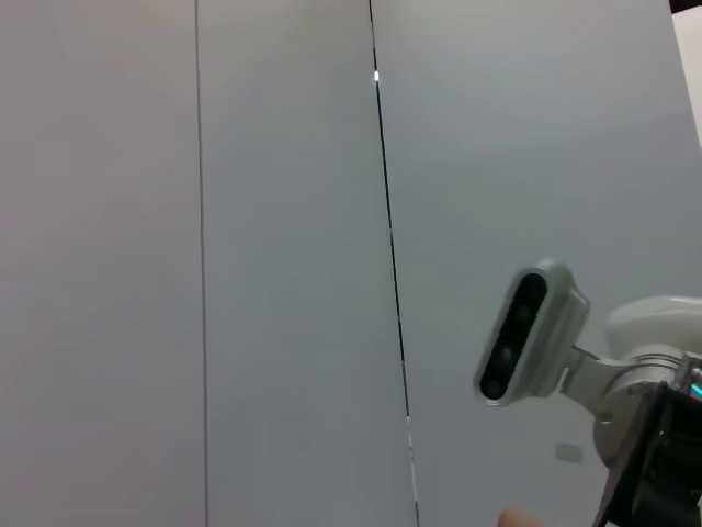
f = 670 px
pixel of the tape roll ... can't see any tape roll
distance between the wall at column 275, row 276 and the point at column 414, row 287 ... 31.0 cm
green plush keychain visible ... NO
